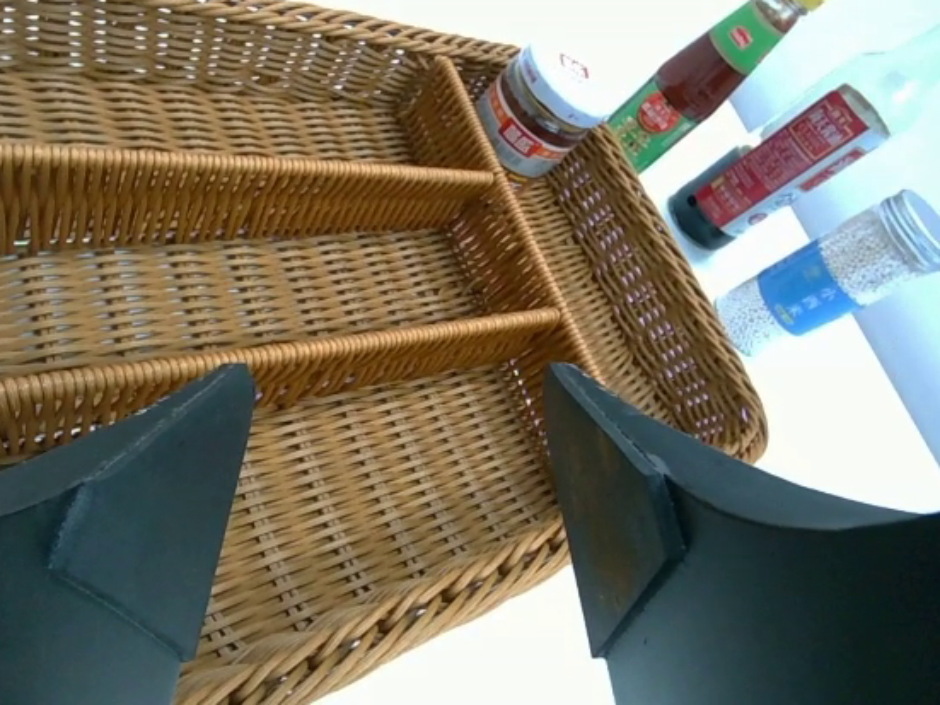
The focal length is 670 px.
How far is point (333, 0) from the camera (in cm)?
46.3
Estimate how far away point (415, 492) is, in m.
0.30
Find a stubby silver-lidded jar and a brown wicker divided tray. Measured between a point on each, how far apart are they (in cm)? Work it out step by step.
Stubby silver-lidded jar: pixel (899, 239), depth ~ 42.0 cm
Brown wicker divided tray: pixel (157, 180), depth ~ 25.2 cm
Gap in the image plane ~ 40.8 cm
Depth gap = 42.0 - 25.2 = 16.8 cm
Distance = sqrt(gap in the image plane**2 + depth gap**2) = sqrt(40.8**2 + 16.8**2) = 44.1 cm
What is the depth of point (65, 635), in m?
0.07
